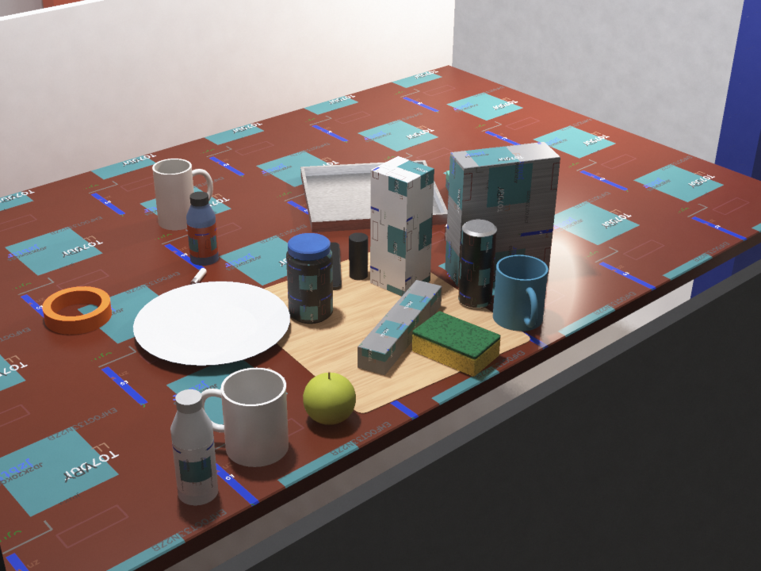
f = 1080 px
Checking: how far is point (x=613, y=117) from my camera right now?
A. 30ft
B. 14ft
C. 21ft
D. 10ft
B
Depth-wise, how much farther is the mug @ (x=520, y=295) than the bottle @ (x=193, y=450)?
A. 1ft
B. 2ft
C. 4ft
D. 7ft
A
What is the true 3D distance from the mug @ (x=520, y=295) to the bottle @ (x=193, y=450)?
A. 1ft
B. 2ft
B
Is point (x=570, y=506) nearer the camera than point (x=657, y=276) is?
A. No
B. Yes
B
Estimate the camera's range to point (x=307, y=170).
A. 3ft
B. 14ft
C. 7ft
C
How far off is point (x=134, y=59) from whoever took this picture?
A. 10ft
B. 15ft
C. 7ft
C
